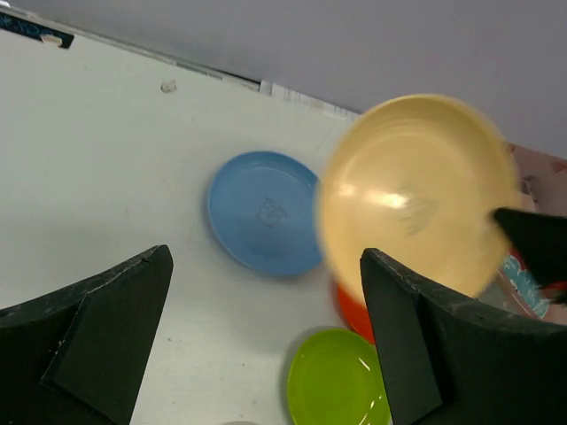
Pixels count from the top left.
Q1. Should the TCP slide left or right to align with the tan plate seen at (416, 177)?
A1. Should be right.

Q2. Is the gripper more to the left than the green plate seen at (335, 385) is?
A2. yes

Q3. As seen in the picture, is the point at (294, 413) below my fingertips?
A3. Yes.

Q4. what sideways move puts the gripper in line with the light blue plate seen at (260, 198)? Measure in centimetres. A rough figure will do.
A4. Estimate: 2 centimetres to the left.

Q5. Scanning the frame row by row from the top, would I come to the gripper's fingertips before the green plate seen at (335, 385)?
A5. Yes.

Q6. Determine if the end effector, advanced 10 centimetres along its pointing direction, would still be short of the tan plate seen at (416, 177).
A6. yes

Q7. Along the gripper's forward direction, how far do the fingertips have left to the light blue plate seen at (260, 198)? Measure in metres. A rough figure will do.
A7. 0.27 metres from the fingertips.

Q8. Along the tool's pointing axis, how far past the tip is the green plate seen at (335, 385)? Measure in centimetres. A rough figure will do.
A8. Looks like 3 centimetres.

